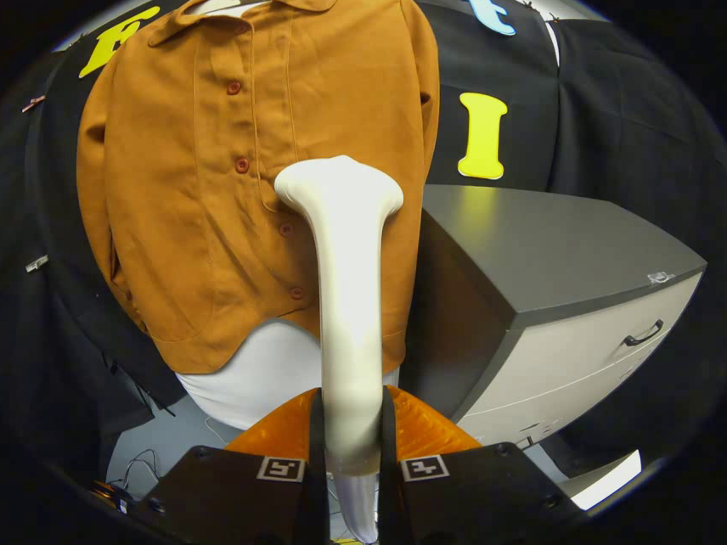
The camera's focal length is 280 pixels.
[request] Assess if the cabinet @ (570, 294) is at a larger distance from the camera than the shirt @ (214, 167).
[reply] no
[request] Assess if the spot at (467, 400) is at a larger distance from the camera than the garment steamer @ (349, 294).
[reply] yes
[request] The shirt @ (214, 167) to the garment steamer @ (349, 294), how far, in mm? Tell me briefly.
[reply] The actual distance between the shirt @ (214, 167) and the garment steamer @ (349, 294) is close to 206 mm.
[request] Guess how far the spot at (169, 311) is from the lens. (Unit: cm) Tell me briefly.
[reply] From the lens, the spot at (169, 311) is about 26.3 cm away.
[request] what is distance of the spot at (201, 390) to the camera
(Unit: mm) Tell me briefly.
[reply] The camera is separated from the spot at (201, 390) by 310 mm.
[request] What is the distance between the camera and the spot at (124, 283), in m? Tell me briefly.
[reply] The depth of the spot at (124, 283) is 0.263 m.
